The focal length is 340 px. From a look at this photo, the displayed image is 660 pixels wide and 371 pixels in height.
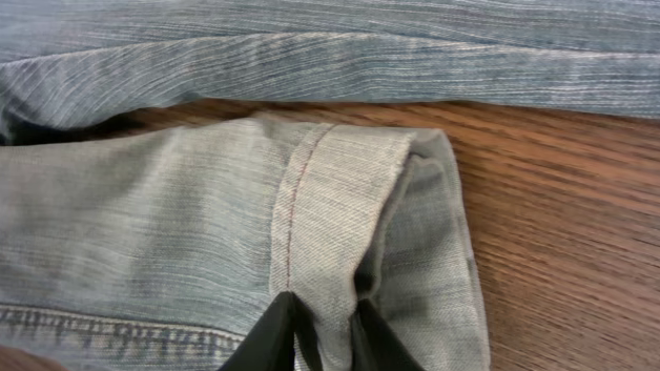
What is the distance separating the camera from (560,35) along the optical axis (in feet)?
0.288

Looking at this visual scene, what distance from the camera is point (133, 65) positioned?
114 mm

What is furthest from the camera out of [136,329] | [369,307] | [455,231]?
[136,329]

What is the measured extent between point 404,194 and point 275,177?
0.040 m

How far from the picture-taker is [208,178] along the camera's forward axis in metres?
0.122

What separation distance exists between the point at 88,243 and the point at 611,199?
7.42 inches

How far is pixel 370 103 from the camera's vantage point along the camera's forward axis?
109mm

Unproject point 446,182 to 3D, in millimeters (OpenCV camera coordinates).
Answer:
(34, -1, 100)

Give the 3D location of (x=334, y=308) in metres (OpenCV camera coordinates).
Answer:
(0.001, 0.030, 0.082)

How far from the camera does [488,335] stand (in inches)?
4.14

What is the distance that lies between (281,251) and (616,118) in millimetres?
98

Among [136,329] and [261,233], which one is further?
[136,329]

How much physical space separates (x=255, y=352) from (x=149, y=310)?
0.103m

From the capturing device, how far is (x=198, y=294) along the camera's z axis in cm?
13.1

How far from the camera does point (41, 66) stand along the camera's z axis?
0.403 ft

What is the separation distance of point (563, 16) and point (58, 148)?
19.0 cm

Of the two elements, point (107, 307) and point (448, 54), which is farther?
point (107, 307)

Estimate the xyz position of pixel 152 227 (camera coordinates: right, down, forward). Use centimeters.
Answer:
(-6.9, 1.6, 13.2)

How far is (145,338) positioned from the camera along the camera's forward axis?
0.466 ft

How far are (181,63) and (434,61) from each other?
7.9cm

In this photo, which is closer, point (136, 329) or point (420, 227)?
point (420, 227)

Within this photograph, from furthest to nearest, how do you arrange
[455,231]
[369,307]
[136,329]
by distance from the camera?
[136,329], [455,231], [369,307]

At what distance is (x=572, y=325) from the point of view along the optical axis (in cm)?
9.8
